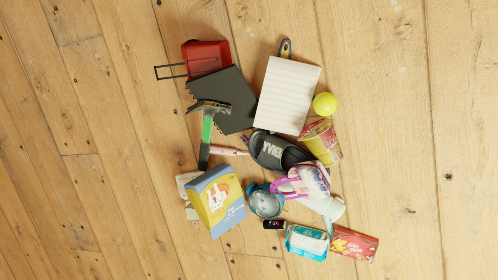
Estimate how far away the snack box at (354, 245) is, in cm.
111.0
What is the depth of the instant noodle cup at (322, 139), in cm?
99.6
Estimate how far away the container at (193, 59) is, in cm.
105.3
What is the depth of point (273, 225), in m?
1.200
